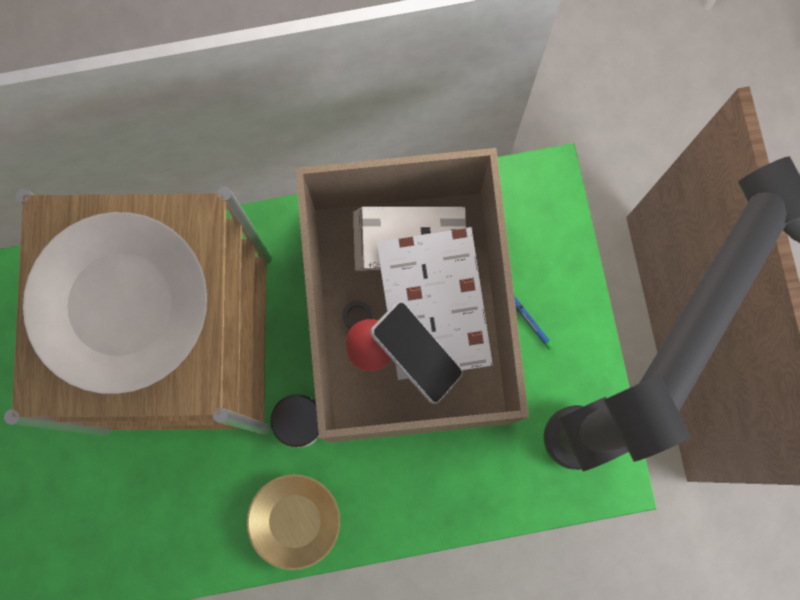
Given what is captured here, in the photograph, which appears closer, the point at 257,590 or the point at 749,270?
the point at 749,270

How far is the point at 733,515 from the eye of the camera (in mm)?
2434

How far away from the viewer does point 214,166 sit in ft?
7.356

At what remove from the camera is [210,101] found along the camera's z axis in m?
1.882

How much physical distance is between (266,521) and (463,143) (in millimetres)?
1086

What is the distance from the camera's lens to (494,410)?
1.713 meters

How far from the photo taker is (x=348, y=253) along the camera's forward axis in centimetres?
175.6

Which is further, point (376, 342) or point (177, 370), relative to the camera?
point (376, 342)

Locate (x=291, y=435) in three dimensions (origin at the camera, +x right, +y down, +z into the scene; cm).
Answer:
(-17.3, 21.6, 167.6)

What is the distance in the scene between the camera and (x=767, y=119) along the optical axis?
8.496 feet

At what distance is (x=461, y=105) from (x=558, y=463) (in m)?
0.825

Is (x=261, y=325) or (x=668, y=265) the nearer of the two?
(x=261, y=325)

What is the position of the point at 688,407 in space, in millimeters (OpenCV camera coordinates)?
(638, 238, 2319)

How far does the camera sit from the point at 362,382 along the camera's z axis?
5.646 feet

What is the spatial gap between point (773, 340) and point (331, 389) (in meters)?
0.738

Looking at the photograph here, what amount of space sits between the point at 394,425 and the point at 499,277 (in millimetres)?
287

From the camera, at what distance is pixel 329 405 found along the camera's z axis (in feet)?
5.348

